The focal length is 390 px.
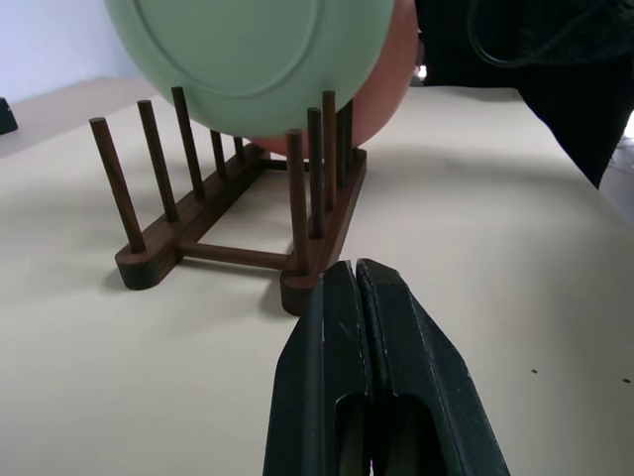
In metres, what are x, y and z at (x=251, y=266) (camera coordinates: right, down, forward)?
(-0.043, 0.017, 0.251)

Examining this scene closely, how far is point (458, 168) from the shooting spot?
378mm

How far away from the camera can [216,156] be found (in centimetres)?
31.8

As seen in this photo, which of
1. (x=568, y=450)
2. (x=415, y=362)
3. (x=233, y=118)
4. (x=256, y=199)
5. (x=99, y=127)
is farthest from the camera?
(x=256, y=199)

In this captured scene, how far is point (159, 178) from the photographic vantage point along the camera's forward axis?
0.814ft

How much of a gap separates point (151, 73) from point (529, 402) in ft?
0.967

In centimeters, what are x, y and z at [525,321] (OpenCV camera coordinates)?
(10.8, 4.3, 20.3)

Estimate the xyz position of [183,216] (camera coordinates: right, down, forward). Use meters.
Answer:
(-0.093, -0.016, 0.271)

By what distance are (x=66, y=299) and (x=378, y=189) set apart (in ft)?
0.794

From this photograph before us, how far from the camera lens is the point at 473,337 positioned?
0.637ft

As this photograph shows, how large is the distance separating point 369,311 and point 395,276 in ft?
0.043

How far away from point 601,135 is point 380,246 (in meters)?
0.675

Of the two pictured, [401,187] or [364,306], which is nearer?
[364,306]

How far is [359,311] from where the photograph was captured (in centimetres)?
7.4

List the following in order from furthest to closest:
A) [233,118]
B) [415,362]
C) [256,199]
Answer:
[256,199] > [233,118] > [415,362]

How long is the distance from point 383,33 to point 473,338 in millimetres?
177

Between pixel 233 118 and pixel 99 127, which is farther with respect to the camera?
pixel 233 118

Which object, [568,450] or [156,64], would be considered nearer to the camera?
[568,450]

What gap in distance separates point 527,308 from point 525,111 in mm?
479

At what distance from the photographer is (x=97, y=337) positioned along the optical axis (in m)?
0.200

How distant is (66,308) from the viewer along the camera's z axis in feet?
0.719

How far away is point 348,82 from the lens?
0.239 metres

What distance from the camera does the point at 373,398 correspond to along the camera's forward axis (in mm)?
62
